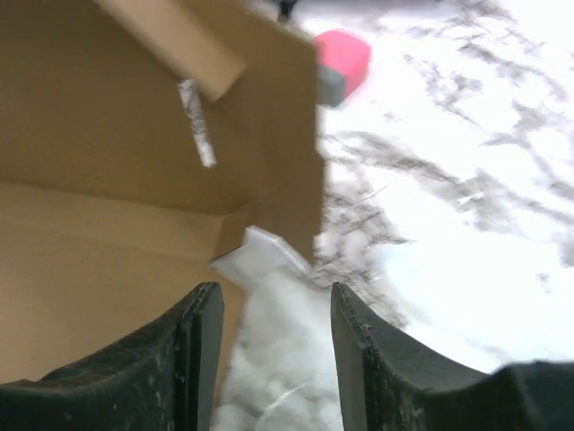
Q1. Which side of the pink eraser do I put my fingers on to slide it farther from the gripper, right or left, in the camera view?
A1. left

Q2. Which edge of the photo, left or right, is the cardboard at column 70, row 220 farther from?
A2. right

